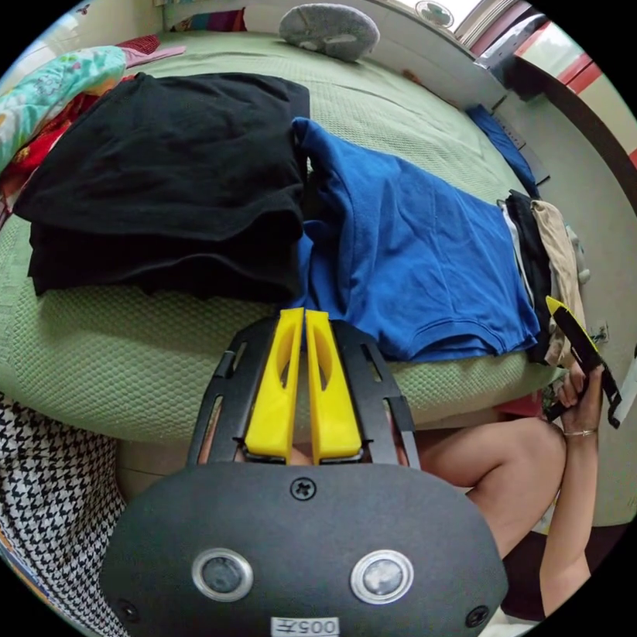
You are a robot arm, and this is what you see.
Find which of point column 351, row 189 and point column 416, row 218 lies farther from the camera.
Answer:
point column 416, row 218
Now determine: point column 158, row 346 or point column 368, row 141, which is farther from the camera?
Answer:
point column 368, row 141
How long would a straight line from point column 368, row 141 to point column 351, row 189 be, in inches? Roughly is fine. Digits only.
Answer:
11
How far does point column 416, row 218 sit from point column 121, row 333, in inches? Roughly is fine. Digits only.
Answer:
18
Tell me how far into the scene point column 136, row 264 sits, measured from the camera. I need it in inches. Roughly is fine. Digits only.
Answer:
6
